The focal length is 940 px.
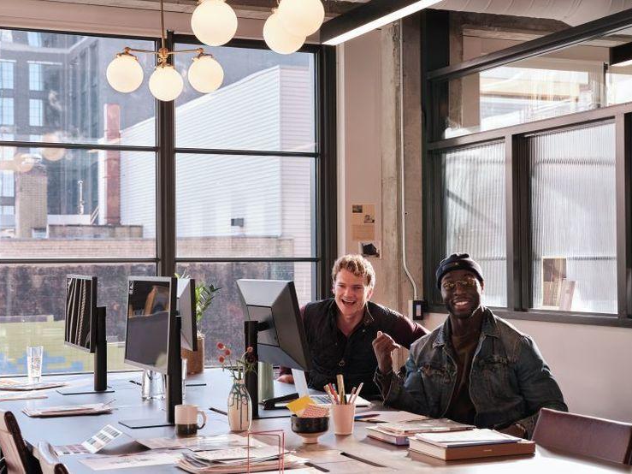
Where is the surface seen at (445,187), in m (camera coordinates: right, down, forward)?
(0.89, -0.34, 6.49)

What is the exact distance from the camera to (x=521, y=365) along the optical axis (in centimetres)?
379

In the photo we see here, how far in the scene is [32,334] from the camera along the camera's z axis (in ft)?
19.8

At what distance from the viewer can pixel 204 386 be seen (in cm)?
452

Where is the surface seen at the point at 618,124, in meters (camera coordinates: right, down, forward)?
(1.55, -0.57, 4.79)

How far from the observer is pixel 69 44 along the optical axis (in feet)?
20.2

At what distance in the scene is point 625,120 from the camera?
4.76m

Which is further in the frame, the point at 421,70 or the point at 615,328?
the point at 421,70

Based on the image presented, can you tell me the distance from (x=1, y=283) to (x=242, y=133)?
1893 mm

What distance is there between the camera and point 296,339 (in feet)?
11.5

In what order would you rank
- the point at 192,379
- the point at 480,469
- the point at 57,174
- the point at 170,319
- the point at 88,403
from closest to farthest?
the point at 480,469
the point at 170,319
the point at 88,403
the point at 192,379
the point at 57,174

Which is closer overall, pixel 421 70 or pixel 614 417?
pixel 614 417

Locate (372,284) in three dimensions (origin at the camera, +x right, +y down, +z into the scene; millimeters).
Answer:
(276, 232, 4596)

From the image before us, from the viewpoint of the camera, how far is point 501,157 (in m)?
5.87

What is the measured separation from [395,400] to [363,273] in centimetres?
86

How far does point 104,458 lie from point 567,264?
3272mm

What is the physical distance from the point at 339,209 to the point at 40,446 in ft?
12.9

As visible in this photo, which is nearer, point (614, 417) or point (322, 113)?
point (614, 417)

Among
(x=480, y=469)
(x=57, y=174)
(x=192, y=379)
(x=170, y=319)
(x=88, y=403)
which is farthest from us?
(x=57, y=174)

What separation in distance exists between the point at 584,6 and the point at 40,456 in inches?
160

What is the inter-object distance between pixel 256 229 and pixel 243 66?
1.14m

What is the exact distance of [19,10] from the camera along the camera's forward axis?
596 cm

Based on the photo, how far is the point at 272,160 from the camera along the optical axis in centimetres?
664
